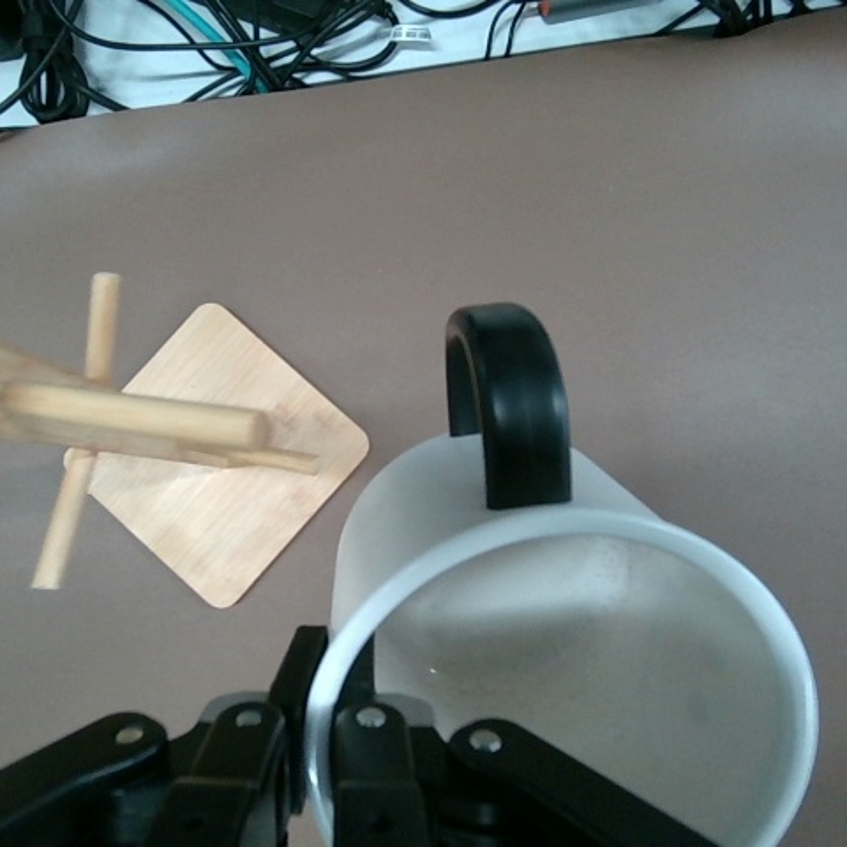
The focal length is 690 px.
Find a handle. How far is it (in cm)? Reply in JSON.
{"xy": [505, 392], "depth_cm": 12.2}
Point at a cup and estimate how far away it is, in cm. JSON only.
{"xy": [530, 600], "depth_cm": 20.3}
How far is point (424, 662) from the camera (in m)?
0.209
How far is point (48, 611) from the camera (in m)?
0.481
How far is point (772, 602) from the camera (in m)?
0.123
